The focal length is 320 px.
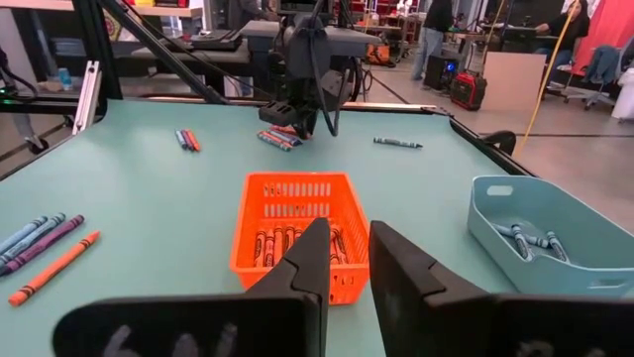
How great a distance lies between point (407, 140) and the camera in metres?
0.616

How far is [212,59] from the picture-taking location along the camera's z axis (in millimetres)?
1039

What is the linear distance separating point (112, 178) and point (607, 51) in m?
5.050

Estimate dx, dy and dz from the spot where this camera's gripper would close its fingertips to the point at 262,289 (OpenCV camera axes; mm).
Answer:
(-22, 2, -48)

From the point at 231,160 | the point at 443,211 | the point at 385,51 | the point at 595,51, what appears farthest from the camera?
the point at 385,51

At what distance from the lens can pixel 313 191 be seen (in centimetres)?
35.8

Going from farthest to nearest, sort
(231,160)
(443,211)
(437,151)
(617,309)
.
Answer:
(437,151), (231,160), (443,211), (617,309)

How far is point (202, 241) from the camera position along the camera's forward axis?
1.086 feet

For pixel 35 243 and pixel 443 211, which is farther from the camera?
pixel 443 211

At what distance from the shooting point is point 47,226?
0.317 m

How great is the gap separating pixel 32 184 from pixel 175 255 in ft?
0.827

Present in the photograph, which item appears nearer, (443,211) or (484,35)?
(443,211)

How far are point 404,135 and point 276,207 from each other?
370 mm

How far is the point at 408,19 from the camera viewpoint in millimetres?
4524

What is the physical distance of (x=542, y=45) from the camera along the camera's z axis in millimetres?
3784

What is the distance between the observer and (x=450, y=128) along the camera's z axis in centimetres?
68.9

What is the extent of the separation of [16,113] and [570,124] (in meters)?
4.446

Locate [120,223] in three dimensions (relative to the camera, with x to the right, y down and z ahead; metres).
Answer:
(-0.219, 0.047, 0.346)

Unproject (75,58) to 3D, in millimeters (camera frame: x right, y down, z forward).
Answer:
(-2062, -1022, 2655)

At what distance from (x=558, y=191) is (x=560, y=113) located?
4.447 meters

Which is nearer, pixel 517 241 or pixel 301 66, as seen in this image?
pixel 517 241

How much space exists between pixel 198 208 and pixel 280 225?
0.108 metres

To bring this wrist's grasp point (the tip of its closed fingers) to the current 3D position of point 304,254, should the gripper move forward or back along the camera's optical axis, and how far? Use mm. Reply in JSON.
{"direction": "back", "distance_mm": 33}

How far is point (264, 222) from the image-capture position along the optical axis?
353 mm

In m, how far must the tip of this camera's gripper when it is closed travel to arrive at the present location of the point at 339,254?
0.210

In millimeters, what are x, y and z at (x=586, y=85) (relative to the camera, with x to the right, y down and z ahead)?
(3504, -1252, 4208)

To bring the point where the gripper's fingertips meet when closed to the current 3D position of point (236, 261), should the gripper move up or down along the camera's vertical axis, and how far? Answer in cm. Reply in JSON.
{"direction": "down", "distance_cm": 3.9}
